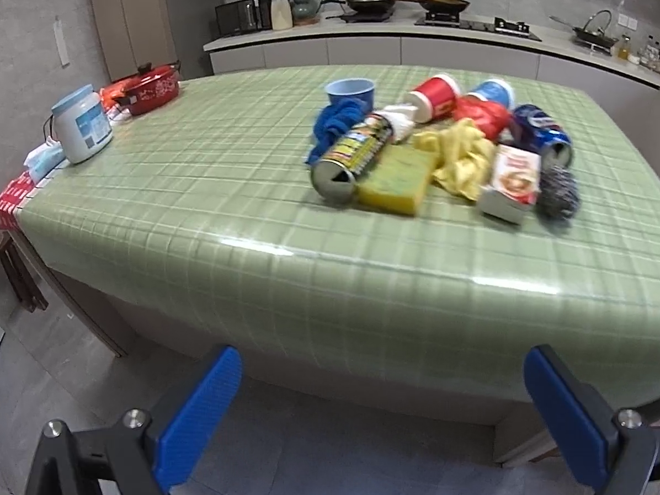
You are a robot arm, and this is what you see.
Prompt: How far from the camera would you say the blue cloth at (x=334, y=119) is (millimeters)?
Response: 434 millimeters

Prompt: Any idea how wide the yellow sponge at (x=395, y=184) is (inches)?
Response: 2.5 inches

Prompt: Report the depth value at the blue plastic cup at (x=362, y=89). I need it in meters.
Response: 0.518 meters

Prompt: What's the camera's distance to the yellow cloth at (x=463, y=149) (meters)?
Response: 0.367 meters

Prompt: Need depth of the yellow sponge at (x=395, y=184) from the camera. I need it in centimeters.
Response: 34.4 centimeters

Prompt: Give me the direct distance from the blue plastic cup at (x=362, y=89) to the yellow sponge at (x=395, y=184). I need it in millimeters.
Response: 269 millimeters

